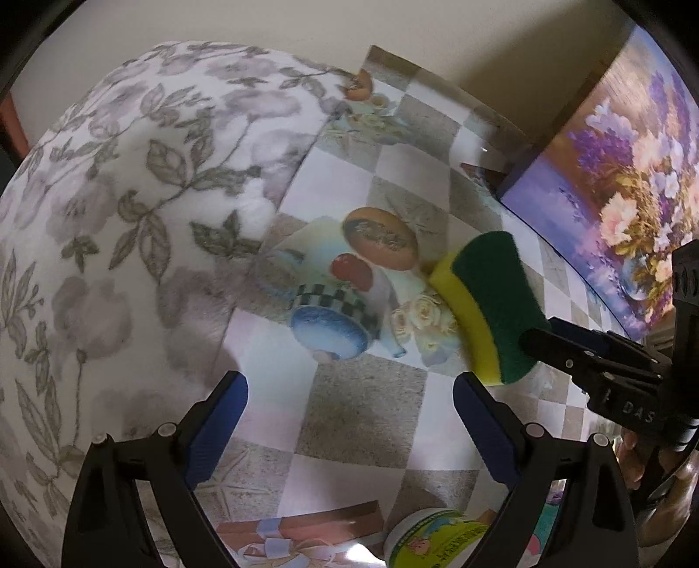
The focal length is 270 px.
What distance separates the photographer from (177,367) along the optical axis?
4.31 inches

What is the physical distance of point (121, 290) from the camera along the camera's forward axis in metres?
0.107

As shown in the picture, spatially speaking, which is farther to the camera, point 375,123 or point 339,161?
point 375,123

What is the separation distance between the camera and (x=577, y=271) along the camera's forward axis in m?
0.262

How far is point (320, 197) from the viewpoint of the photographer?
6.30 inches

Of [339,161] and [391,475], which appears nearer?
[391,475]

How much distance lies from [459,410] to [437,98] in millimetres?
263

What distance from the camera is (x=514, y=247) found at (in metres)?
0.169

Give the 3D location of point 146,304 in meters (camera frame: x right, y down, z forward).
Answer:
(-0.105, 0.002, 0.111)

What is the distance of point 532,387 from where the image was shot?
0.182 m

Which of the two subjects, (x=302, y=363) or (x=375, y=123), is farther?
(x=375, y=123)

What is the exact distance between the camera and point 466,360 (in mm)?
165

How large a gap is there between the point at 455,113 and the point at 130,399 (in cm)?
33.8

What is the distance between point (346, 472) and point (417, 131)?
0.921 ft

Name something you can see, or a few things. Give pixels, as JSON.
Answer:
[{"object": "folded floral towel", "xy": [122, 226]}]

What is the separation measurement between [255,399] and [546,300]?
10.54 inches

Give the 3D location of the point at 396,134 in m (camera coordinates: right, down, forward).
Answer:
(0.043, -0.149, 0.205)

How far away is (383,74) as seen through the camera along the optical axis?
185 mm
